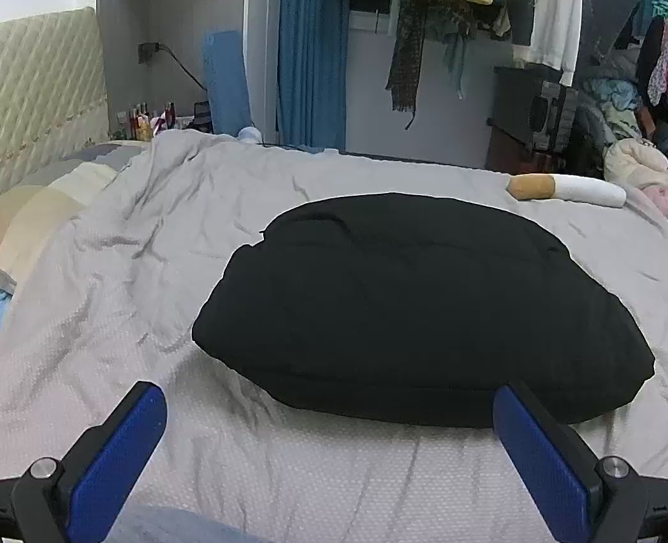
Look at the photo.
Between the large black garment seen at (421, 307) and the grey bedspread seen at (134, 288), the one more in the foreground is the large black garment.
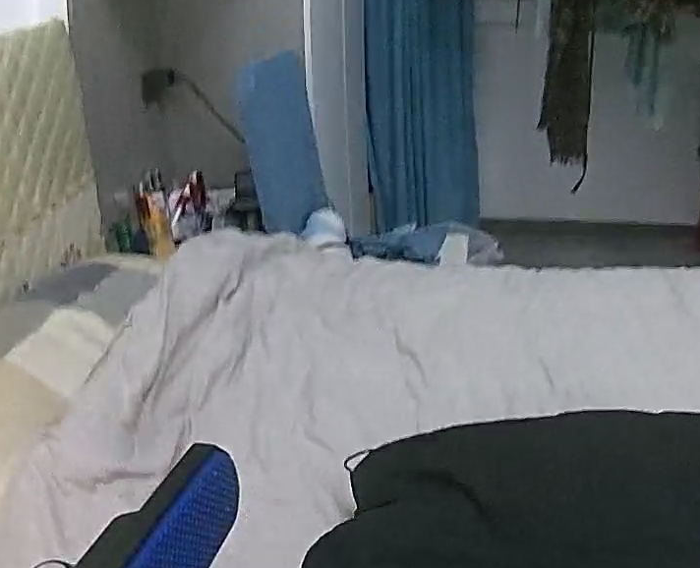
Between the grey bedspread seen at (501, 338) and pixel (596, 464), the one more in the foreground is pixel (596, 464).
